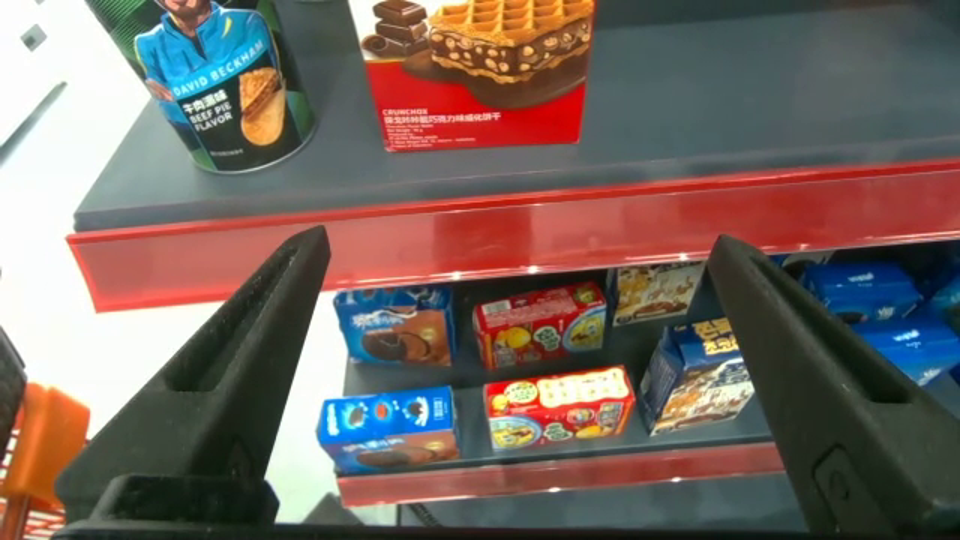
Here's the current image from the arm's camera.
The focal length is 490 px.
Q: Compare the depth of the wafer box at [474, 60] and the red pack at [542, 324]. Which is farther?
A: the red pack
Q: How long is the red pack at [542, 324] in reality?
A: around 14.9cm
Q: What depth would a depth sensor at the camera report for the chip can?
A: around 20.1cm
